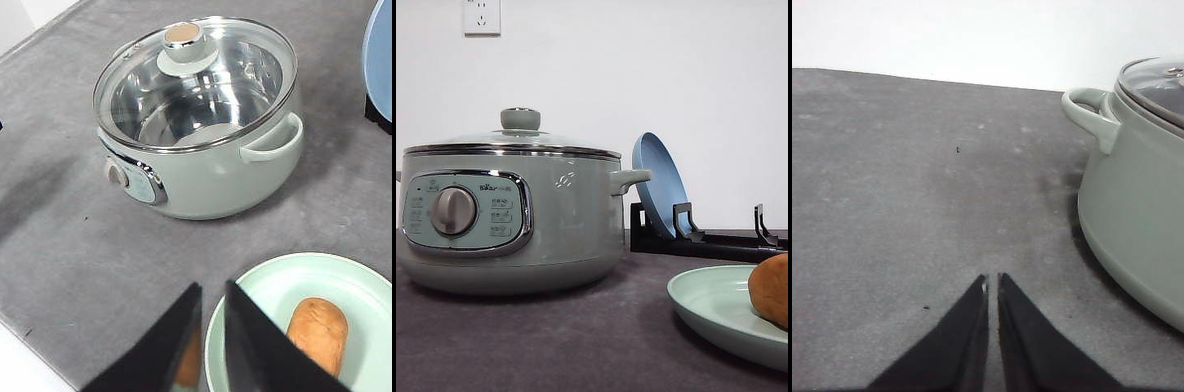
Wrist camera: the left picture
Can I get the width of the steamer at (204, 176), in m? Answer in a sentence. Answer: It's about 0.214 meters across.
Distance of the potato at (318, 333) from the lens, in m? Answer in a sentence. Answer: It's roughly 0.389 meters from the lens.
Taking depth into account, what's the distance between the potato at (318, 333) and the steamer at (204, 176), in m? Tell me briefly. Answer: Approximately 0.188 meters.
